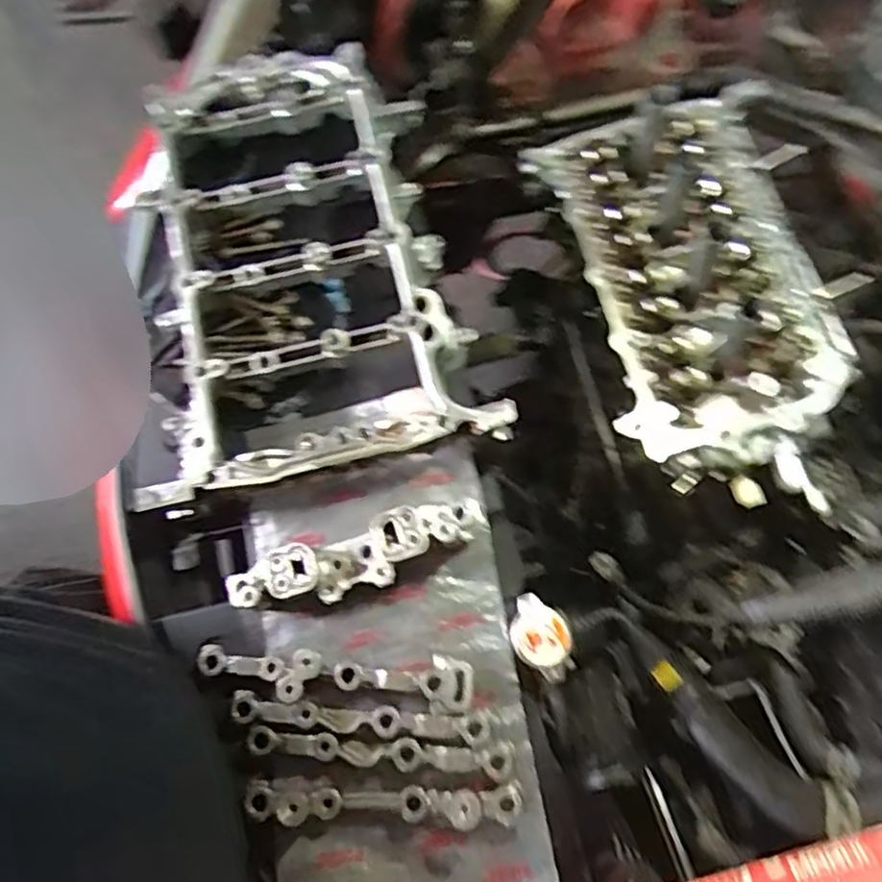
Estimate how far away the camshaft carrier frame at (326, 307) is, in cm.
59.0
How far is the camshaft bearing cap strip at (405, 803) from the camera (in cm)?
44.9
